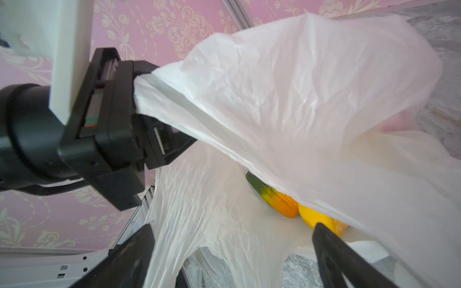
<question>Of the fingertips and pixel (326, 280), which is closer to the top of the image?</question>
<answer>the fingertips</answer>
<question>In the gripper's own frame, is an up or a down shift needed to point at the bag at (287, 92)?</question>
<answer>up</answer>
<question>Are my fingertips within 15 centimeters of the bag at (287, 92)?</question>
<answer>yes</answer>
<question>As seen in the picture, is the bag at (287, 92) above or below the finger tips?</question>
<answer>above</answer>
